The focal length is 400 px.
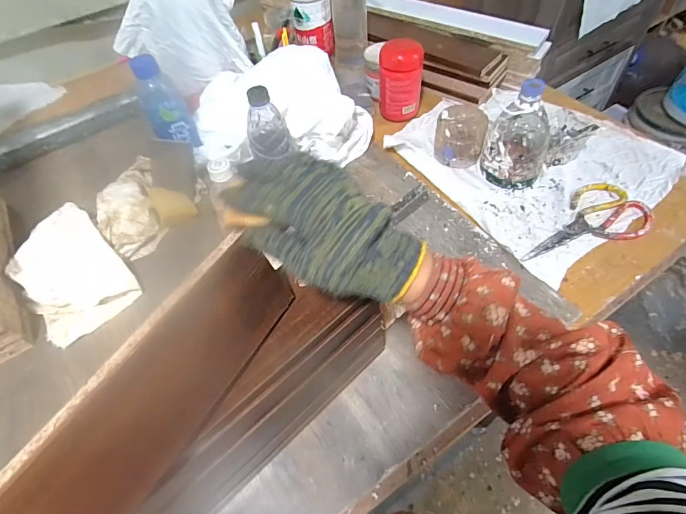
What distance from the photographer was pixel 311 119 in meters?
0.737

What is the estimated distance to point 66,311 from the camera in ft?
2.005

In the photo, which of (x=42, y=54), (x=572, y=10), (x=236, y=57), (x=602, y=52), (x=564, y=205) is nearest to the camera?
(x=564, y=205)

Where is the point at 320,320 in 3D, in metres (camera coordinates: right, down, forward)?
(-0.021, 0.059, 0.368)

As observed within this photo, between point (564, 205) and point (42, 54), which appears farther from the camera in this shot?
point (42, 54)

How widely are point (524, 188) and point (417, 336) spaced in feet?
1.679

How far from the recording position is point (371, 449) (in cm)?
46.9

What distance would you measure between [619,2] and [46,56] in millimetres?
1953

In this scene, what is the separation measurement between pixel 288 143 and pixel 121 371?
467 mm

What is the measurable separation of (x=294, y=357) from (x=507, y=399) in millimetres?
180

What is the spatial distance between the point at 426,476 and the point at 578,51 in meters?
1.682

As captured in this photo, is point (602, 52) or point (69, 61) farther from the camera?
point (602, 52)

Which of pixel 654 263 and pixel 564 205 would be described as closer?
pixel 654 263

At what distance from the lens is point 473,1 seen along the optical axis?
151.6 cm

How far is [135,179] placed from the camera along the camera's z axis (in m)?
0.741

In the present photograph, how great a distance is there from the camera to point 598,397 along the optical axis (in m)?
0.271

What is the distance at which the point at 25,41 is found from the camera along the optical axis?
0.971 meters

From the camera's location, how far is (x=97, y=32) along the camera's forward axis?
1036 millimetres

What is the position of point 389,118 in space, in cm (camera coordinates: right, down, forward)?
(10.0, -29.6, 84.5)

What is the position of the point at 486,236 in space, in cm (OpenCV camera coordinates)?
(23.7, -3.5, 65.2)

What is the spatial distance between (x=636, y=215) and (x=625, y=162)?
0.519ft

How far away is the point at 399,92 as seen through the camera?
79.9 cm

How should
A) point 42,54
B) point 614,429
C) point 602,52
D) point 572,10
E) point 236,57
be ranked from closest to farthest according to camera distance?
point 614,429 → point 236,57 → point 42,54 → point 572,10 → point 602,52
